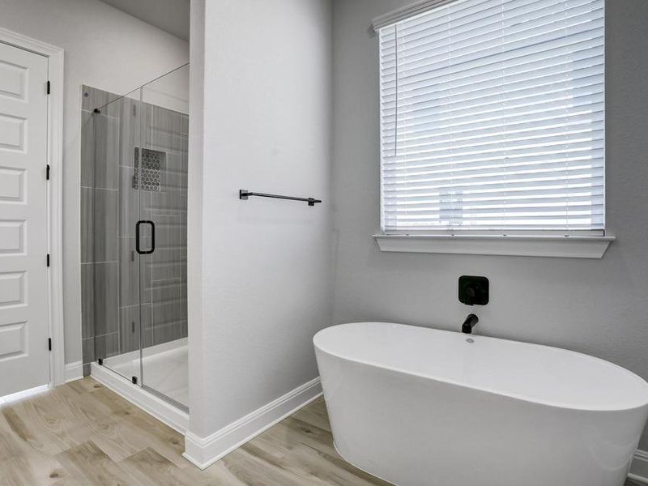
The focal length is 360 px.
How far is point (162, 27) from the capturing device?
10.0ft

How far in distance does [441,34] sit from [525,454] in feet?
6.97

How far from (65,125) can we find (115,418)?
201 cm

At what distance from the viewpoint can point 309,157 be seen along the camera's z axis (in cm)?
233

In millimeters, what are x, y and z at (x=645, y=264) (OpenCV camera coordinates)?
(1413, 95, 1574)

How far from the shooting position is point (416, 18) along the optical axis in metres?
2.14

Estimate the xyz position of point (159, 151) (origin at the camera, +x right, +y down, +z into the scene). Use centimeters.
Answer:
(-102, -56, 220)

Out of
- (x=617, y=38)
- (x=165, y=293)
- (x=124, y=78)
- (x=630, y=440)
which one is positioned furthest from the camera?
(x=124, y=78)

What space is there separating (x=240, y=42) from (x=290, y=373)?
187cm

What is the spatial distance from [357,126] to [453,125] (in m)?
0.63

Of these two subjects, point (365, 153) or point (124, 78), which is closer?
point (365, 153)

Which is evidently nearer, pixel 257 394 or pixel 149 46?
pixel 257 394

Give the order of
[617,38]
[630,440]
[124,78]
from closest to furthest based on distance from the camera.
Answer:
[630,440]
[617,38]
[124,78]

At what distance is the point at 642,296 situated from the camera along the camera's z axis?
1585 mm

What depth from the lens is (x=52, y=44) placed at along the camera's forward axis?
245 centimetres

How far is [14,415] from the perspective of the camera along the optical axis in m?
2.07

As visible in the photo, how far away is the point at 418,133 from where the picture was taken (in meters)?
2.18

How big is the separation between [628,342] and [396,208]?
1306 mm

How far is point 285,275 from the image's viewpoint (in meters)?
2.15

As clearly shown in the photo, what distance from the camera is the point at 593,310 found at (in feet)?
5.57

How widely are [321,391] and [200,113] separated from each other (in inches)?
73.5

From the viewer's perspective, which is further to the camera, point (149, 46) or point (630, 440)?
point (149, 46)

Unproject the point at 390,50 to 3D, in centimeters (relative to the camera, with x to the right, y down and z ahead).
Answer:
(42, -121, 226)
